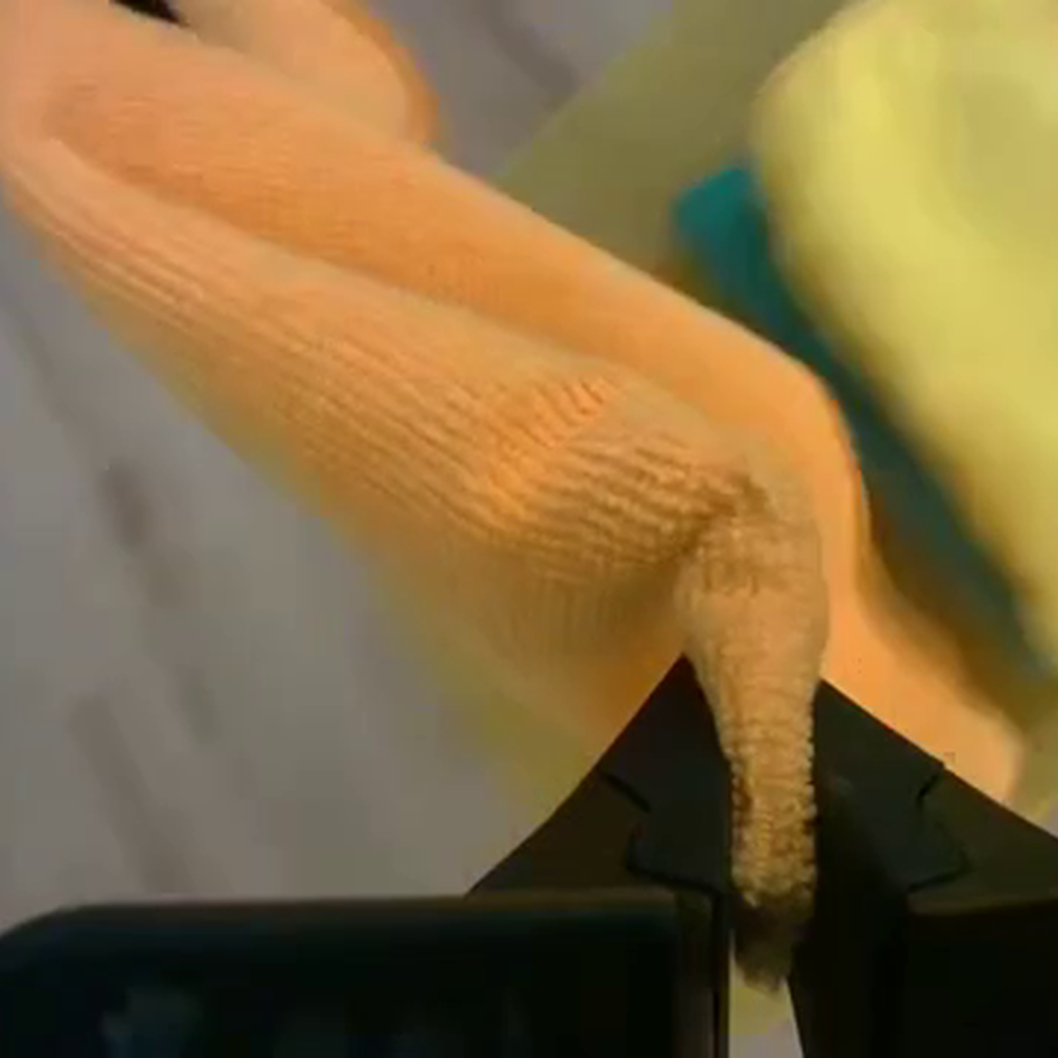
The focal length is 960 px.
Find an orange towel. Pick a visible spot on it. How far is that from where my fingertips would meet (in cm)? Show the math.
Where the fingertips would meet: at (758, 693), depth: about 10.9 cm
Orange towel: at (571, 451), depth: about 9.8 cm
Forward = object depth - fingertip depth = 9.8 - 10.9 = -1.1 cm
Right of the fingertips: about -2.0 cm
Down from the fingertips: about -2.6 cm
Straight-line distance = sqrt(forward^2 + right^2 + down^2) = sqrt((-1.1)^2 + (-2.0)^2 + (-2.6)^2) = 3.5 cm
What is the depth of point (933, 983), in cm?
5.6
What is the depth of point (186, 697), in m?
0.316
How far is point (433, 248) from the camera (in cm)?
10.7
